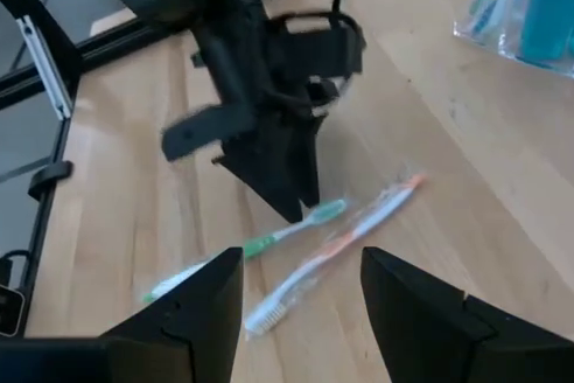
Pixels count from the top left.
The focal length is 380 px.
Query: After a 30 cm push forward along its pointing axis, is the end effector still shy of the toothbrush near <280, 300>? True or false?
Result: False.
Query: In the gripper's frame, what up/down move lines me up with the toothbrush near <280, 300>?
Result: Down 11.6 cm.
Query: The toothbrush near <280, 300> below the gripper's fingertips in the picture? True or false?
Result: True.
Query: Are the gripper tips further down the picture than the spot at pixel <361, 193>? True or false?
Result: True.
